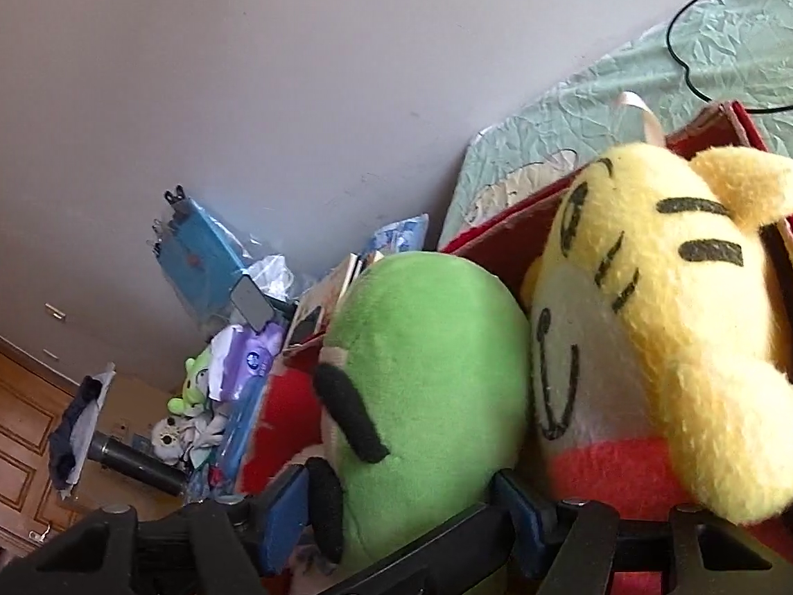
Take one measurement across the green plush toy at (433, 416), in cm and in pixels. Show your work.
Real size ≈ 6.0 cm
Endpoints: (325, 411), (527, 421)
Size in pixels = √((527 - 325)² + (421 - 411)²) = 202 px
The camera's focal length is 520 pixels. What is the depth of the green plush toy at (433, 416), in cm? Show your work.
Depth = focal length × real size / size in pixels = 520 × 6.0 / 202 = 15.4 cm
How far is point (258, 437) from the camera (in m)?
0.297
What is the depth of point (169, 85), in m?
0.627
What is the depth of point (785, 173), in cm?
9.0
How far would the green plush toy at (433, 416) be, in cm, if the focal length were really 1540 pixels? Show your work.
Depth = focal length × real size / size in pixels = 1540 × 6.0 / 202 = 45.7 cm
